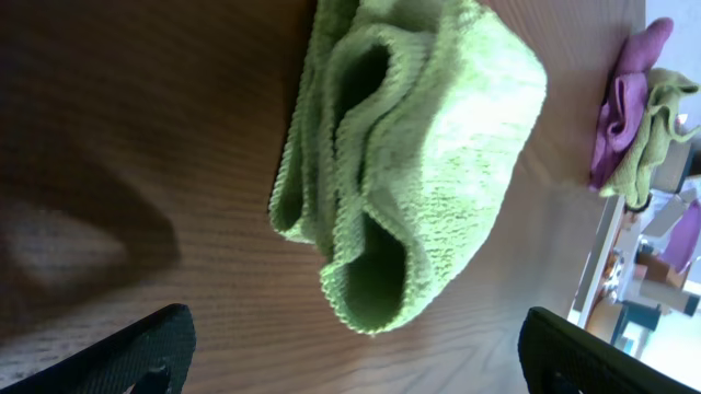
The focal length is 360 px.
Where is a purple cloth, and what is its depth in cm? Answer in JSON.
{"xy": [627, 99], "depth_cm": 48.3}
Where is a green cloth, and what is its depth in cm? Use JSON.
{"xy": [422, 87], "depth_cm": 9.2}
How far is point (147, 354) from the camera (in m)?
0.076
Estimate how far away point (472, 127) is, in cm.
13.8
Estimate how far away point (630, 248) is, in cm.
112.6
